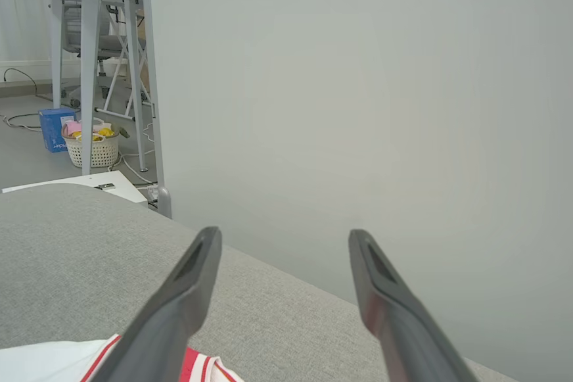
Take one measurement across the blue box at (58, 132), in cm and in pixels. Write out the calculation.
Real size ~ 21.1 cm
Opposite edges: (56, 109), (60, 151)
Apparent size = sqrt((60 - 56)**2 + (151 - 109)**2) = 42 px
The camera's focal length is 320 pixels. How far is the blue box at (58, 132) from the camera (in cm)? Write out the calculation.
Distance = focal length * real size / apparent size = 320 * 21.1 / 42 = 160.8 cm
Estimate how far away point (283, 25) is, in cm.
49.3
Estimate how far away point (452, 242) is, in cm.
45.8
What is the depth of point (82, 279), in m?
0.35
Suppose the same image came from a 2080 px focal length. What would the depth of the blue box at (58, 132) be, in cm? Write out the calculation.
Distance = focal length * real size / apparent size = 2080 * 21.1 / 42 = 1045.0 cm
